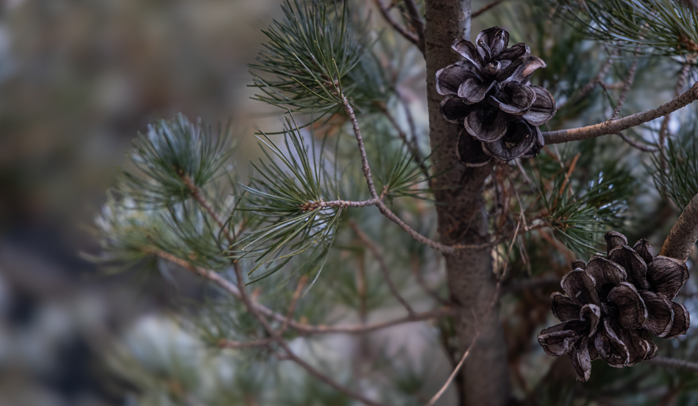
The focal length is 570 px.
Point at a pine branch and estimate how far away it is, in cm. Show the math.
Location: (296, 324)
Endpoints: (146, 251), (451, 314)
Size in the image = sqrt((451 - 146)^2 + (314 - 251)^2) = 311 px
Physical size ≈ 19.5 cm
Distance = focal length * physical size / size in the image = 570 * 19.5 / 311 = 35.7 cm
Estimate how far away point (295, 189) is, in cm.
25.2
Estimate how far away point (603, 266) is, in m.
0.230
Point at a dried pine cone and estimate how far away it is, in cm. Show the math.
Location: (616, 306)
Endpoints: (549, 354), (680, 261)
Size in the image = sqrt((680 - 549)^2 + (354 - 261)^2) = 161 px
Physical size ≈ 6.5 cm
Distance = focal length * physical size / size in the image = 570 * 6.5 / 161 = 23.0 cm
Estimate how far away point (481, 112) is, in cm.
24.4
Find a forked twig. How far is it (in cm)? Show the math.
Location: (381, 266)
Endpoints: (352, 221), (412, 315)
Size in the image = sqrt((412 - 352)^2 + (315 - 221)^2) = 112 px
Physical size ≈ 7.9 cm
Distance = focal length * physical size / size in the image = 570 * 7.9 / 112 = 40.2 cm
